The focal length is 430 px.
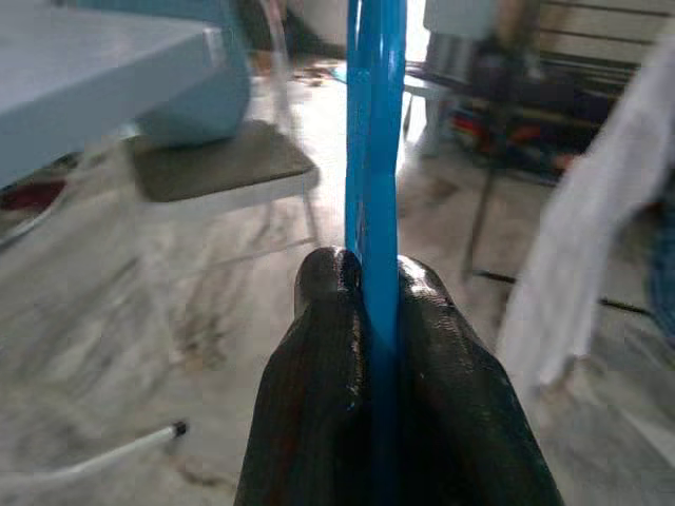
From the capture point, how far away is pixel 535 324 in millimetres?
761

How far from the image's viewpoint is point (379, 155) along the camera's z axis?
76 millimetres

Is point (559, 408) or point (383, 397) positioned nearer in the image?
point (383, 397)

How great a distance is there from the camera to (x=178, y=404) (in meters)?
0.871

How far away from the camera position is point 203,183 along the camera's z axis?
0.809 metres

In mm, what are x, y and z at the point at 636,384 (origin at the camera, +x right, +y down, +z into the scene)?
(679, 302, 980)

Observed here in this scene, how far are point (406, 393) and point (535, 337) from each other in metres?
0.805

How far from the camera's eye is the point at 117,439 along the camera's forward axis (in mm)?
813

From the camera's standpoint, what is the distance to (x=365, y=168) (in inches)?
3.06

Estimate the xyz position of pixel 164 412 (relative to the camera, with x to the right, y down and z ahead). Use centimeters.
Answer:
(-35.3, 32.0, 85.5)

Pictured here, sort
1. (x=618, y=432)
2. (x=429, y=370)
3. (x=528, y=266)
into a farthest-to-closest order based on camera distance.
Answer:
(x=618, y=432), (x=528, y=266), (x=429, y=370)

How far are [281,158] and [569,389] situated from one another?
2.669 feet

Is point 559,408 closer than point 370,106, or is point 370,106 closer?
point 370,106

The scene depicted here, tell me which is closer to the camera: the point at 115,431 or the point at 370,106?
the point at 370,106

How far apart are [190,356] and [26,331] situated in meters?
0.372

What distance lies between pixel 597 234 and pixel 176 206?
2.332 ft

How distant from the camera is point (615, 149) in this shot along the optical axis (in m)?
0.566

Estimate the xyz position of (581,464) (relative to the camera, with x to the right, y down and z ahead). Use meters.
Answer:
(0.470, 0.413, 0.833)

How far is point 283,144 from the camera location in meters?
0.955

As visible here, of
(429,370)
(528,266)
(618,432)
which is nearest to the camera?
(429,370)

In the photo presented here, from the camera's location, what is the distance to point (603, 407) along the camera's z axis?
0.927 metres

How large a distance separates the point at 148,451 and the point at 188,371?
17.4cm

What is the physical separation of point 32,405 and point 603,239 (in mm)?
1065
